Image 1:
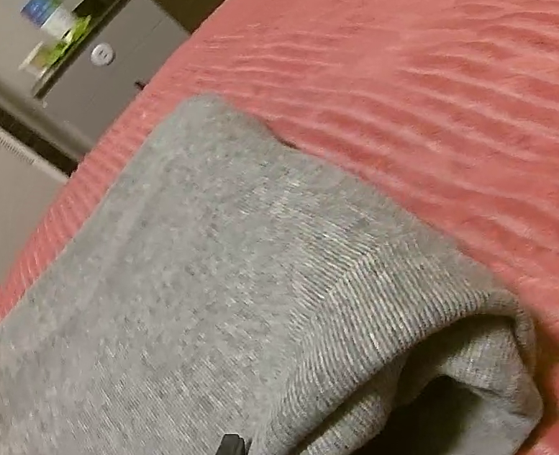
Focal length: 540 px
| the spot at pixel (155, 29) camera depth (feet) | 4.6 |
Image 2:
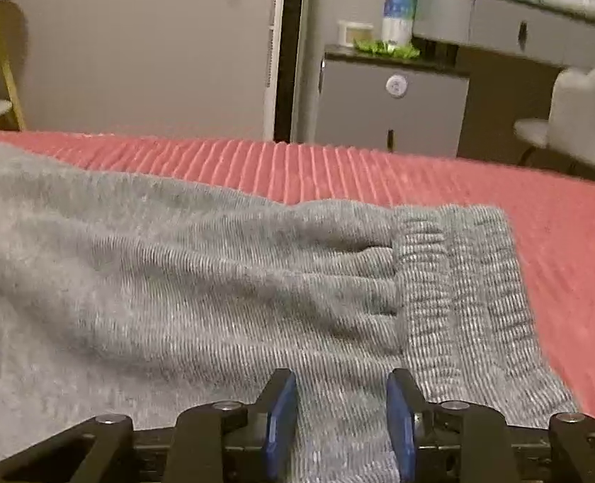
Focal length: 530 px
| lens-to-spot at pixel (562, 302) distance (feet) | 1.0 |
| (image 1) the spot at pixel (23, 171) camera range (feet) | 6.0 |
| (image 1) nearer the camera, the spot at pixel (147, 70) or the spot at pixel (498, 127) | spot at pixel (498, 127) |
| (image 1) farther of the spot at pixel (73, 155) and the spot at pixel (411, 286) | spot at pixel (73, 155) |
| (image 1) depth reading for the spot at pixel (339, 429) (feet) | 0.3 |
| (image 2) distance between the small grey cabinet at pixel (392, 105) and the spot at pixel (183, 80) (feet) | 3.0 |
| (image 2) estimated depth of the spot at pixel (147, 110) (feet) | 6.5 |
